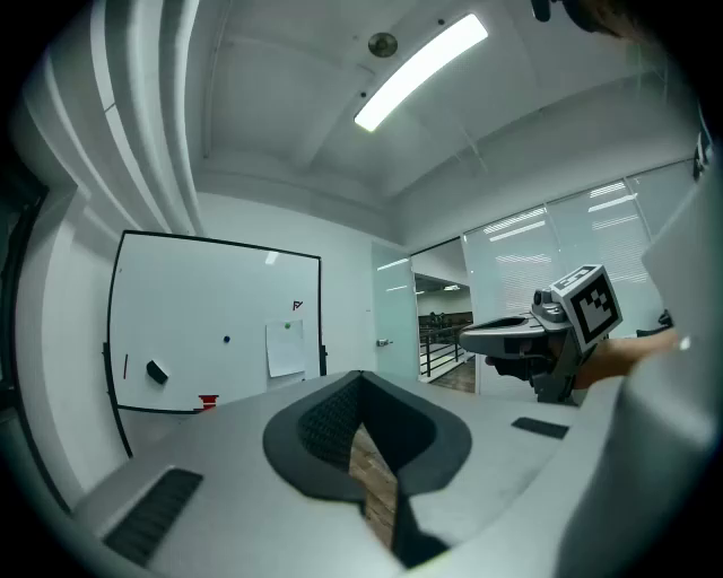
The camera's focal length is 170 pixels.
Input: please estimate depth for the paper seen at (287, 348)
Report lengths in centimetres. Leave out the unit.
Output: 89.1
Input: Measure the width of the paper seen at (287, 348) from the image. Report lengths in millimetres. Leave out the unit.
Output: 216
